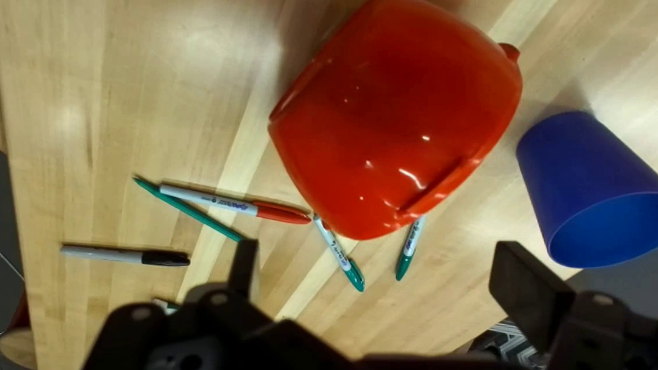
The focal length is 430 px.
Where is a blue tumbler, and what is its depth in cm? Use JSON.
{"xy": [577, 179], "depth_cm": 27.9}
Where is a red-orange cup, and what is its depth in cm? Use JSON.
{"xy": [396, 122], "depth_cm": 19.6}
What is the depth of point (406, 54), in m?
0.194
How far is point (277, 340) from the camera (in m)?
0.090
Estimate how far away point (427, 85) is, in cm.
19.1
